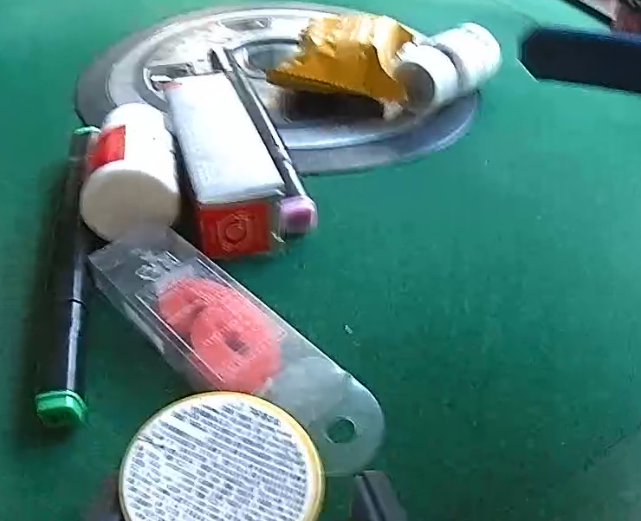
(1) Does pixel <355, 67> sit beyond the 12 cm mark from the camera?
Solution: yes
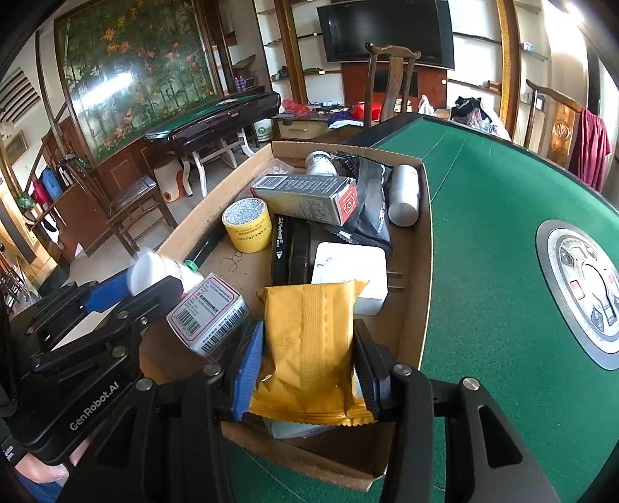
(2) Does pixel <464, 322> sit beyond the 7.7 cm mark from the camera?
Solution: yes
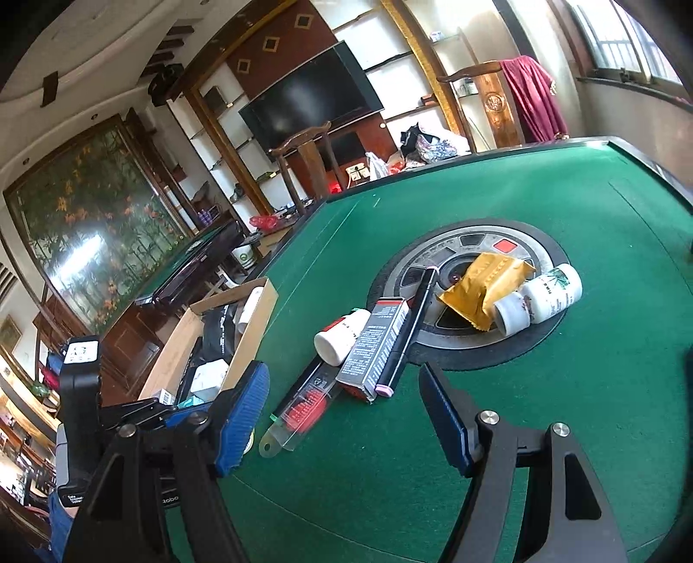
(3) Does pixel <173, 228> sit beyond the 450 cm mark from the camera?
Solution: no
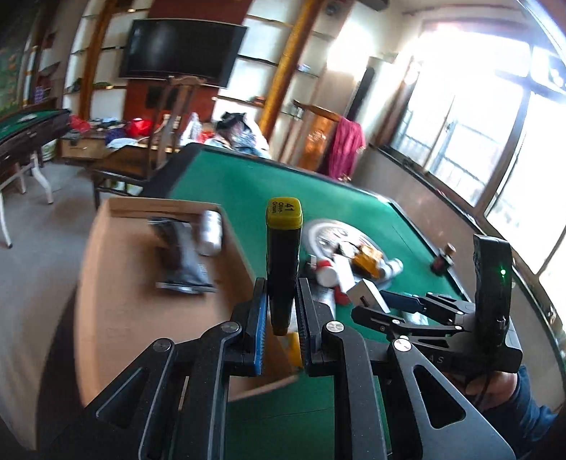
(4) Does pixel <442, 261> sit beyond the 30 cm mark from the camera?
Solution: yes
